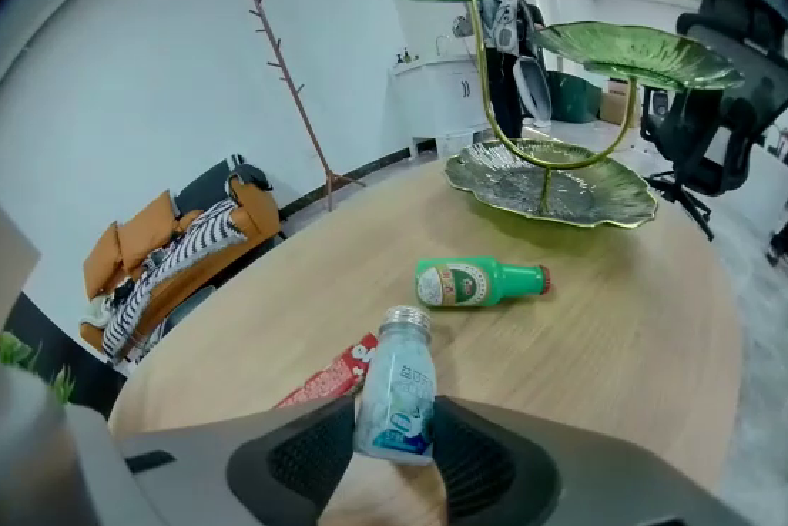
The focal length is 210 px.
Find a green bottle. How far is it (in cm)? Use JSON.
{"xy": [476, 280], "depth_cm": 13.4}
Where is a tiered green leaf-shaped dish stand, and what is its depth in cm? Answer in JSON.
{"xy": [555, 183], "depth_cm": 21.5}
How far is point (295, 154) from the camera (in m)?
1.468
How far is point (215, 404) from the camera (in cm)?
15.7
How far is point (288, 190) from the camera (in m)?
1.606
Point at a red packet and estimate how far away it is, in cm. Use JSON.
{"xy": [324, 379], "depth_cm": 13.8}
